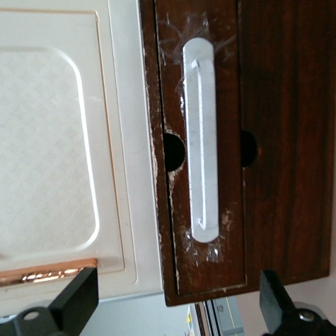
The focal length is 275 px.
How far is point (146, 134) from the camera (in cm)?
28.3
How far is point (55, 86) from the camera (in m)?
0.261
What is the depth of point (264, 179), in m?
0.311
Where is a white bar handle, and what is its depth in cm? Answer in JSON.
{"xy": [202, 142], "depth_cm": 27.1}
